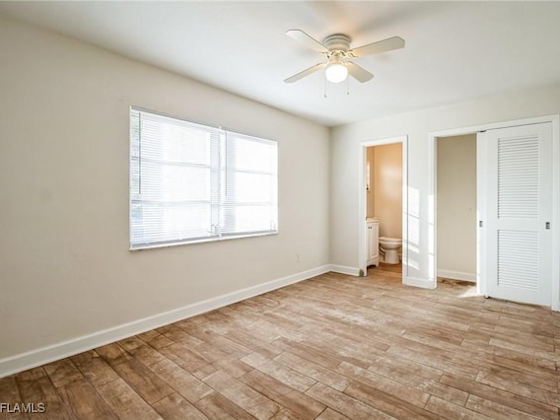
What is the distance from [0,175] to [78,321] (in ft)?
4.23

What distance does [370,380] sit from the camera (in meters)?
2.06

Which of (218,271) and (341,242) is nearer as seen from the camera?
(218,271)

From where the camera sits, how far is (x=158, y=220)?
10.2 feet

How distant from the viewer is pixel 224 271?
3699 mm

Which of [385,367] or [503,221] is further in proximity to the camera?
[503,221]

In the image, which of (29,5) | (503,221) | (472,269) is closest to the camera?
(29,5)

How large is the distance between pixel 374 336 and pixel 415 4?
272 centimetres

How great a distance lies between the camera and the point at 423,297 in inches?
152

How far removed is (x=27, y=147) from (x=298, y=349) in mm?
2701

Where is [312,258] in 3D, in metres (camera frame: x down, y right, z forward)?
(0.84, 0.57, 5.08)

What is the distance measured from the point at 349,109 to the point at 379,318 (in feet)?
9.66

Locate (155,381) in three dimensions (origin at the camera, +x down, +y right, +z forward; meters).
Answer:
(1.22, -0.88, 2.14)

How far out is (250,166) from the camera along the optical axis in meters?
4.05

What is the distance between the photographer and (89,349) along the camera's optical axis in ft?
8.57

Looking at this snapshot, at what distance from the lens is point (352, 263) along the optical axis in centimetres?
515

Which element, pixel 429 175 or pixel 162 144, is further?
pixel 429 175

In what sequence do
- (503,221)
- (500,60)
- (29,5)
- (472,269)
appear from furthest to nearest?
1. (472,269)
2. (503,221)
3. (500,60)
4. (29,5)

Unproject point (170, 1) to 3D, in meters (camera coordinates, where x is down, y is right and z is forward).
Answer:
(-1.44, -0.75, 2.07)

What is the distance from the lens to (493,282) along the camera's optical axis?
3784 millimetres

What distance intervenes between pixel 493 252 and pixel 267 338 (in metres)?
3.20

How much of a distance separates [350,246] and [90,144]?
404cm

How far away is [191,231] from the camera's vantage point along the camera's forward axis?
11.1 ft
